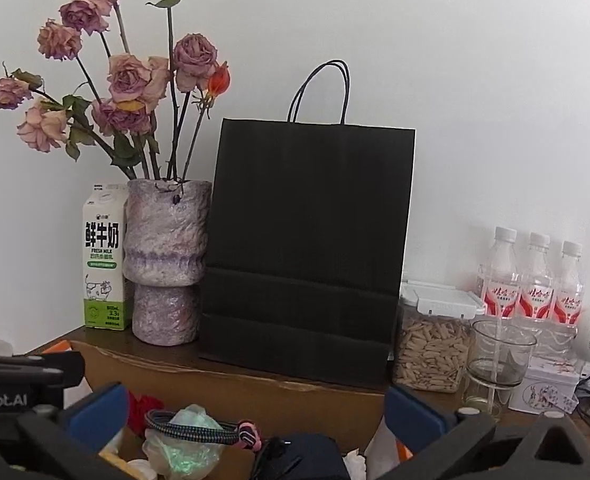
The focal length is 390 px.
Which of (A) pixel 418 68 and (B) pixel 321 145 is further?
(A) pixel 418 68

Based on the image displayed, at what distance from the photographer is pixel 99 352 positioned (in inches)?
13.90

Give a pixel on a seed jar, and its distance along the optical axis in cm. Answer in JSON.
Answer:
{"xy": [432, 350], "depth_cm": 47.8}

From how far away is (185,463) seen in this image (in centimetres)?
24.7

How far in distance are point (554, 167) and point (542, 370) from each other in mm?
312

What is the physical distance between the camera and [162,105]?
1.790 feet

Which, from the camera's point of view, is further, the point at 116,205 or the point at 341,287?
the point at 116,205

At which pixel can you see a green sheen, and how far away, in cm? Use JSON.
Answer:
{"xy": [186, 450], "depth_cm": 25.3}

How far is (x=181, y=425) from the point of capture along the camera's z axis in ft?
0.86

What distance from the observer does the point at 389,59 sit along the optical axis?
1.825 ft

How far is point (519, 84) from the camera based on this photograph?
0.52 metres

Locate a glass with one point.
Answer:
(498, 360)

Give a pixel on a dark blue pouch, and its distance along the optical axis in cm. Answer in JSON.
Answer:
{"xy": [310, 461], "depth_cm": 27.1}

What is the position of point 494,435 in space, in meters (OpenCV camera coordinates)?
(0.050, 0.045, 0.078)

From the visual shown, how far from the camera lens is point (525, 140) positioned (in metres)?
0.53

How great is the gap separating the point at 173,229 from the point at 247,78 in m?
0.28

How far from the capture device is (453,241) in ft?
1.86

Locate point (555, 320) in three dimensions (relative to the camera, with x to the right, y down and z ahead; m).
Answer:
(0.401, 0.106, 0.495)

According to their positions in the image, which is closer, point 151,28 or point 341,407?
point 341,407

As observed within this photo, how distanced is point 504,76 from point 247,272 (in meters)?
0.50

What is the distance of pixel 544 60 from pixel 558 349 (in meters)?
0.46
